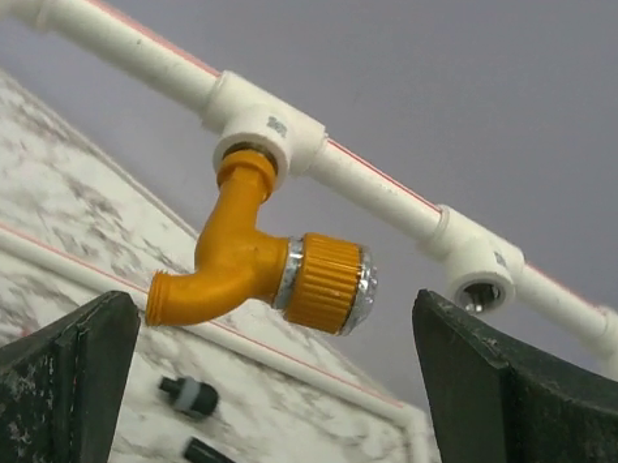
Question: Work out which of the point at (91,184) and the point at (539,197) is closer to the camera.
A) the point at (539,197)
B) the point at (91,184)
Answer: A

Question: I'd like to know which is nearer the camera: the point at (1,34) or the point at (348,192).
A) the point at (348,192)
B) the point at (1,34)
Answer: A

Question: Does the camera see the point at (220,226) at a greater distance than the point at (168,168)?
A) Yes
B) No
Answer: B

